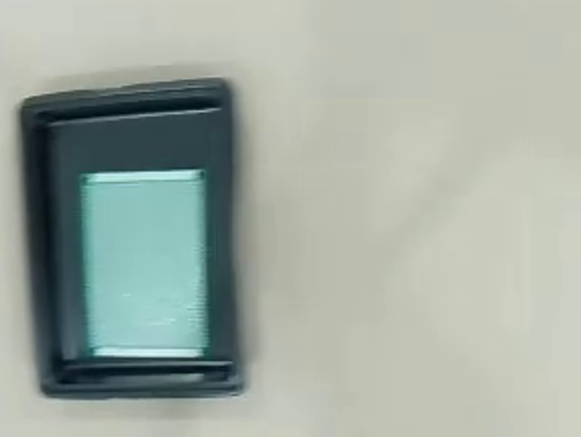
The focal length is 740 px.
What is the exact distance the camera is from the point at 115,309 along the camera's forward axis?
0.472m

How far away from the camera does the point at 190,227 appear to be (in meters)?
0.463

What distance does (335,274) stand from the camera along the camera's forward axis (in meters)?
0.459

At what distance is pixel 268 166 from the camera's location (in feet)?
1.503

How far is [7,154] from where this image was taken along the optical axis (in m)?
0.474

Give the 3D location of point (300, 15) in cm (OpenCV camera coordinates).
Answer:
(0.5, -12.7, 44.9)

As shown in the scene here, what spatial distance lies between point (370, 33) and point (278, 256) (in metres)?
0.150

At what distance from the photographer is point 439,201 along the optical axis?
0.449 metres

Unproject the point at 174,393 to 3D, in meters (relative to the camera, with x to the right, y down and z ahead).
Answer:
(-0.073, 0.107, 0.444)

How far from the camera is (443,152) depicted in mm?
447

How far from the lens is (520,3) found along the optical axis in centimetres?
43.5

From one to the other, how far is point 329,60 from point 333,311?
0.157 metres

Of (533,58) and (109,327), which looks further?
(109,327)

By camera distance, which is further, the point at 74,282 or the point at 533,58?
the point at 74,282

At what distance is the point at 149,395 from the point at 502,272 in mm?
235

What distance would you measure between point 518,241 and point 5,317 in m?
0.349

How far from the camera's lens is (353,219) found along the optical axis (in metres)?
0.455

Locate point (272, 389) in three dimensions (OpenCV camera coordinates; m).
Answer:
(-0.013, 0.110, 0.468)

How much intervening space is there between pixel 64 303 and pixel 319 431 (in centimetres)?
19.0

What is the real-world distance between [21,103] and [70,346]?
0.535ft
